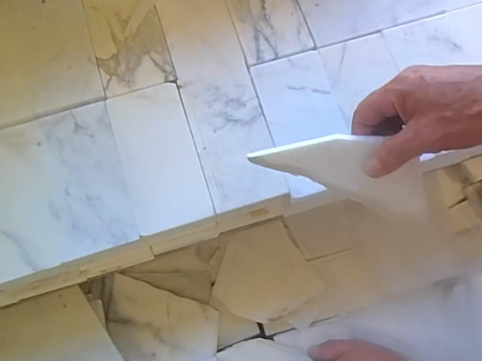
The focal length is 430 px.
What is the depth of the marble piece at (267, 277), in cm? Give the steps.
Opposite edges: (211, 304), (296, 246)
Physical size ~ 13.2 cm
Size in pixels = sqrt((296 - 211)**2 + (304 - 246)**2) = 103 px
Depth = focal length * physical size / size in pixels = 430 * 13.2 / 103 = 55.1 cm
